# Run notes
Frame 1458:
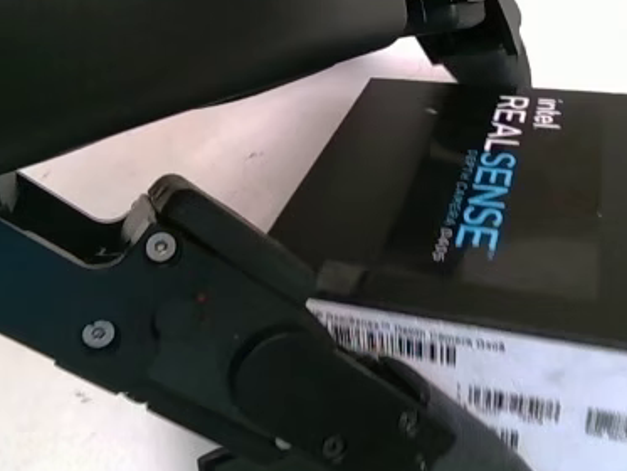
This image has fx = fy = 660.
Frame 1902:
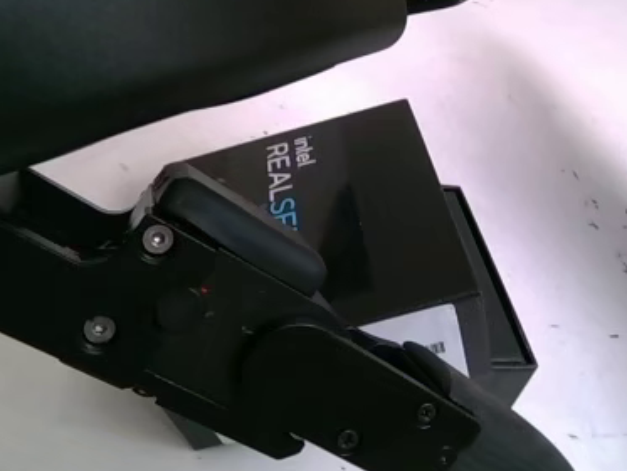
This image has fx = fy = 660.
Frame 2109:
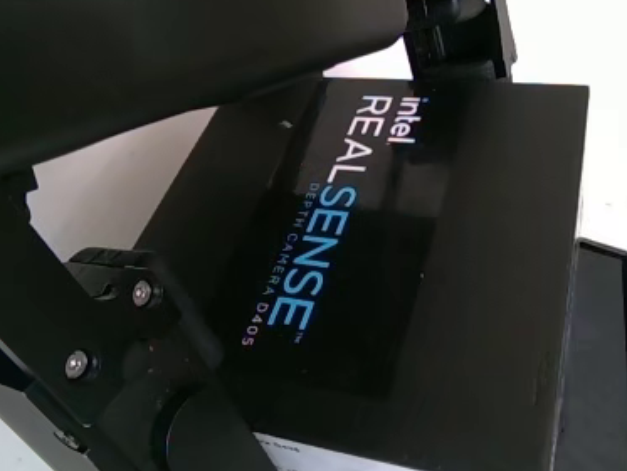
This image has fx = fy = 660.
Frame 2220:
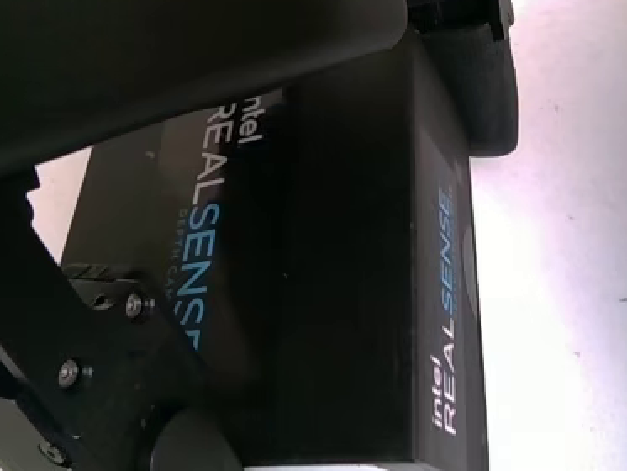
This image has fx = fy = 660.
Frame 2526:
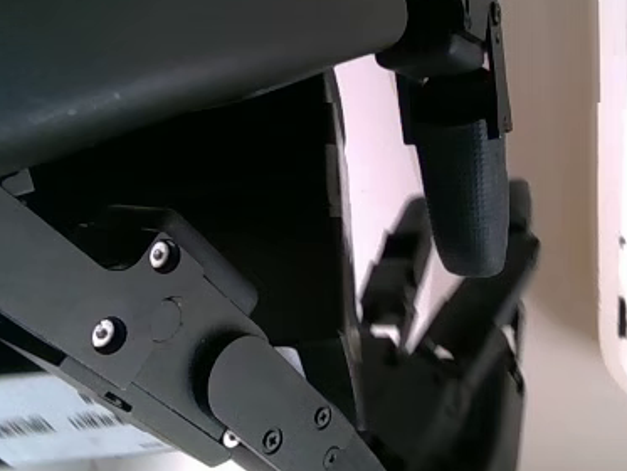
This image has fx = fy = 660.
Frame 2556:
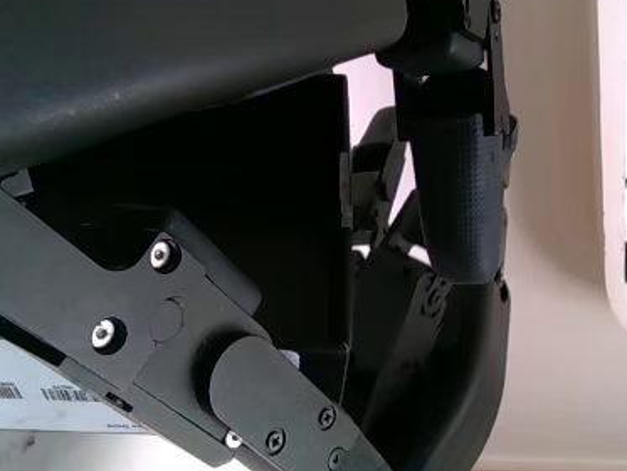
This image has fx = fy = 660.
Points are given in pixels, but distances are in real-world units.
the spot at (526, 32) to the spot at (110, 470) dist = 64.4 centimetres
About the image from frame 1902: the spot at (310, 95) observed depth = 36.4 centimetres
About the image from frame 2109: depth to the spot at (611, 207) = 25.5 centimetres
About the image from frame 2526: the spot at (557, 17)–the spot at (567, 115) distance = 14.3 centimetres
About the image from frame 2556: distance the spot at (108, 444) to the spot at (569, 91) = 70.5 centimetres
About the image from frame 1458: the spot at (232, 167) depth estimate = 24.2 centimetres
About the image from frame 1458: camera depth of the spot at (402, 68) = 24.4 centimetres
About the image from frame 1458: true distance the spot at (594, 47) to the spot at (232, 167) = 13.6 centimetres
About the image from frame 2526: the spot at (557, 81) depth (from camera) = 75.7 centimetres
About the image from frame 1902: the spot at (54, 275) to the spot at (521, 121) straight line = 35.5 centimetres
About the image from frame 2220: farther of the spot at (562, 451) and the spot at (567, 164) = the spot at (567, 164)
